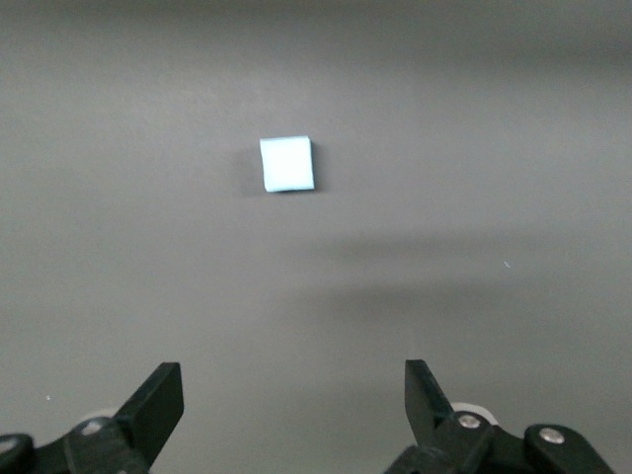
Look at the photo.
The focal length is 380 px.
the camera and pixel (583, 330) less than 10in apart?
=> No.
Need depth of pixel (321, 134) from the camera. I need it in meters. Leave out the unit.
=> 0.513
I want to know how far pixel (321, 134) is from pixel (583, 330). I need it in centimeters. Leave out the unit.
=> 48.6
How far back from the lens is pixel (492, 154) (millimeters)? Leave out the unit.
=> 520
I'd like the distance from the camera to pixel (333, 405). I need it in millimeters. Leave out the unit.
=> 591
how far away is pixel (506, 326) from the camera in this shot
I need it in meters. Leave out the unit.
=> 0.569
